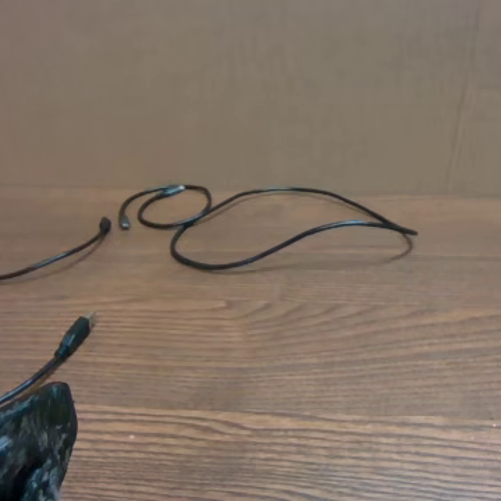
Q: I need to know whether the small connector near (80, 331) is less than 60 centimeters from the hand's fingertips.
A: yes
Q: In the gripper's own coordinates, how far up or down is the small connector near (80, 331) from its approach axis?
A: 14.6 centimeters down
